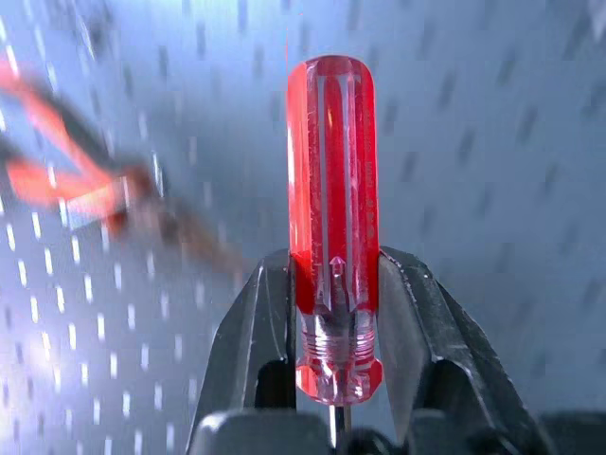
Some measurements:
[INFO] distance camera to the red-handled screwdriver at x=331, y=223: 4 inches.
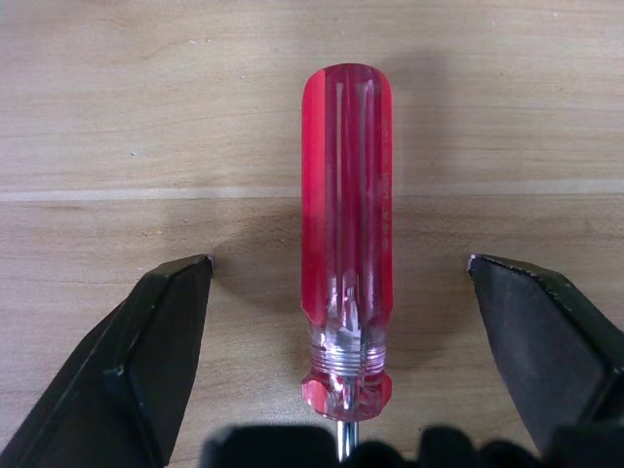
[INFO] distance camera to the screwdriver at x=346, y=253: 4 inches.
